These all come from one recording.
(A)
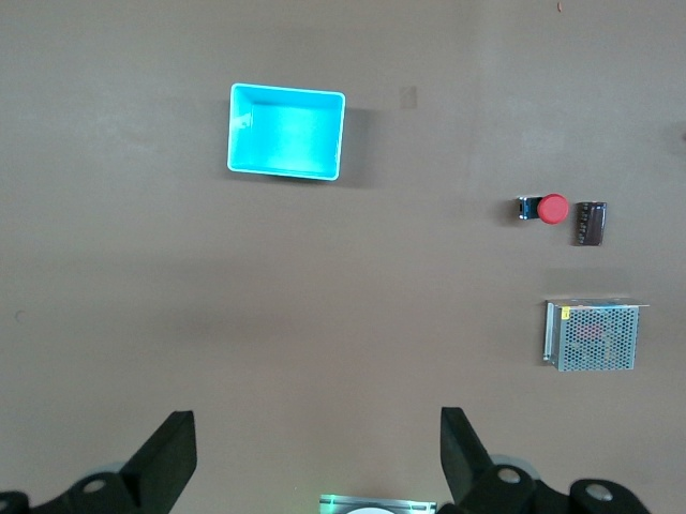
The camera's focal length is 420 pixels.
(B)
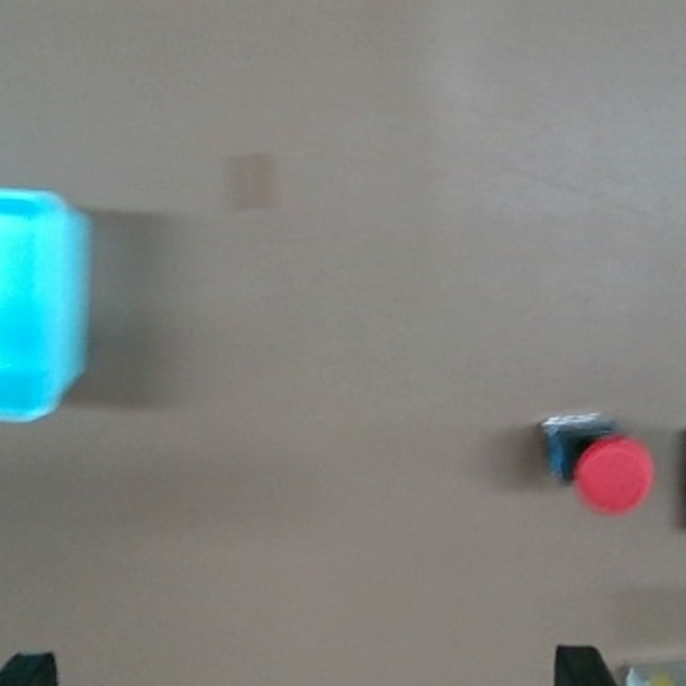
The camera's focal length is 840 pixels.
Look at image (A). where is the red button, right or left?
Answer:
Right.
